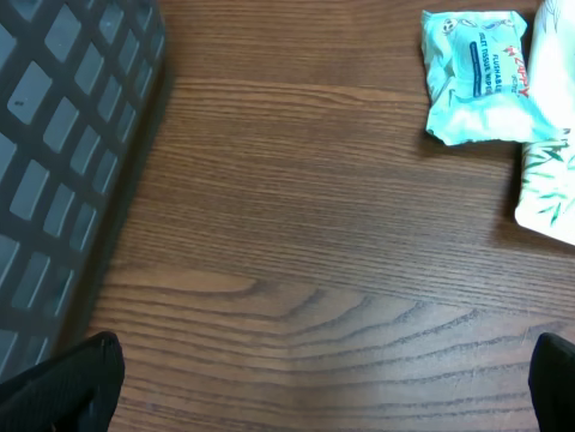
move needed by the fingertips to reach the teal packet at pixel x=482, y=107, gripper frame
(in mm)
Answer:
Right 104 millimeters / up 26 millimeters / forward 184 millimeters
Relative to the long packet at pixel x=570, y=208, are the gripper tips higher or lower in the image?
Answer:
Lower
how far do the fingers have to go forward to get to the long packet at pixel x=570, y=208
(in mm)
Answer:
134 millimeters
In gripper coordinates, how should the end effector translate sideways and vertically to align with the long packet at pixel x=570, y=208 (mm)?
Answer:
Right 146 millimeters / down 22 millimeters
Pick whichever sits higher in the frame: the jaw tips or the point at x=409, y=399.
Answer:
The jaw tips
